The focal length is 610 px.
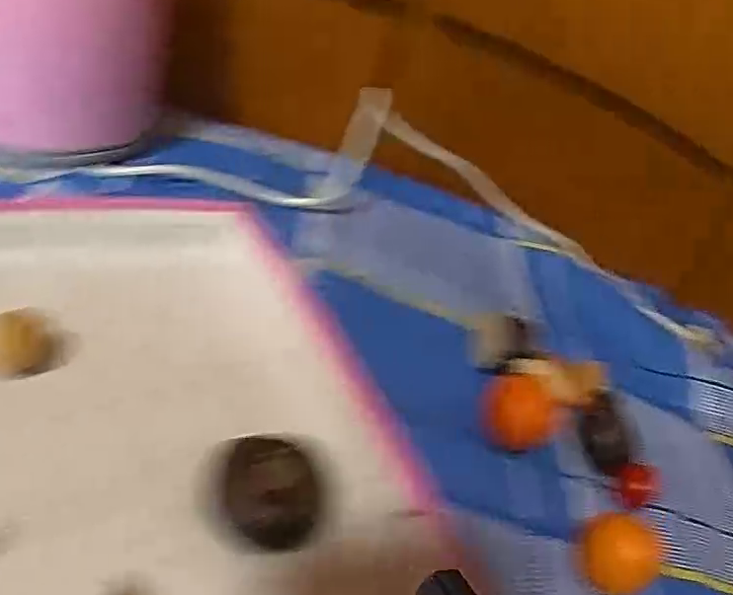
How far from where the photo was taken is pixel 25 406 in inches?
8.05

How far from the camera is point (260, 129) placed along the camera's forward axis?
0.565 m

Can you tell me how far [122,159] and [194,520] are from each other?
31.0 centimetres

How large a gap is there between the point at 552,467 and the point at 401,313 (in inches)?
5.08

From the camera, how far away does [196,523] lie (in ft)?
0.631

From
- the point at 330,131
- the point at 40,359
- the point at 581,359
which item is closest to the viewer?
the point at 40,359

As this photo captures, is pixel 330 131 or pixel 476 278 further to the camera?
pixel 330 131

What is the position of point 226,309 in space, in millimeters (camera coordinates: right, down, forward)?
(-71, 6, 302)

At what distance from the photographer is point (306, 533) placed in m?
0.190

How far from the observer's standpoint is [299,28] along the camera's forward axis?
52.1 cm

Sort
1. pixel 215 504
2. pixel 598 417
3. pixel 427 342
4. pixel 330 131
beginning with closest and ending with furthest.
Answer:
1. pixel 215 504
2. pixel 598 417
3. pixel 427 342
4. pixel 330 131

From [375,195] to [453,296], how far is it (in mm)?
139

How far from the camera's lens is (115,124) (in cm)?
39.0

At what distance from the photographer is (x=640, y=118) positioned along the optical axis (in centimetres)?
55.6

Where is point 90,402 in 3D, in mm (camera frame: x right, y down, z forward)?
(-109, 40, 219)

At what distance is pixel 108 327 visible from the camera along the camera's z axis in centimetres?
26.0

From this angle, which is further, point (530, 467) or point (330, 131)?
point (330, 131)

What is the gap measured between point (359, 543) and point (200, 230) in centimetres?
19.7

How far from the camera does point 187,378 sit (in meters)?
0.251

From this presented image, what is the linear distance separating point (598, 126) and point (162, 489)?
1.756 ft

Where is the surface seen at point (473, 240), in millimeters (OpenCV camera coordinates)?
(93, -50, 517)

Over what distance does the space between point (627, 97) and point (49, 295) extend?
542mm

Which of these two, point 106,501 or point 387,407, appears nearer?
point 106,501
